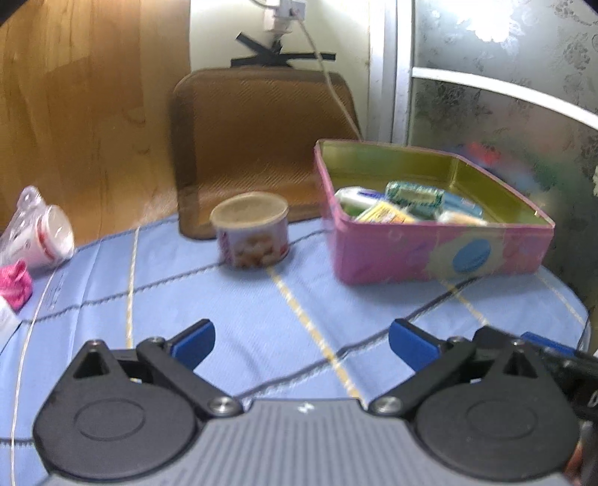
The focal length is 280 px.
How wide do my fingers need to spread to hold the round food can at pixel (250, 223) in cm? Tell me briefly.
The real width of the round food can at pixel (250, 223) is roughly 7.7 centimeters.
